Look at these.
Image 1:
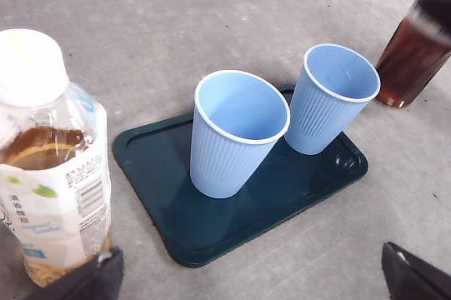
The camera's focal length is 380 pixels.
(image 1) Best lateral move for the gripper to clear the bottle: right.
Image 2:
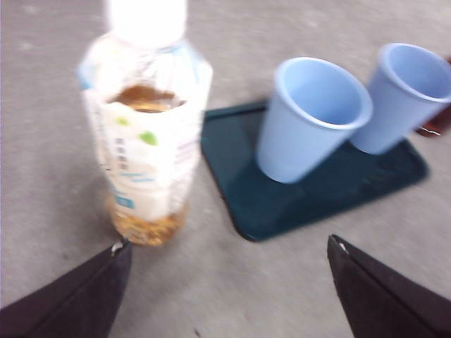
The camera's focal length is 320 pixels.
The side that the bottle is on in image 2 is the left.
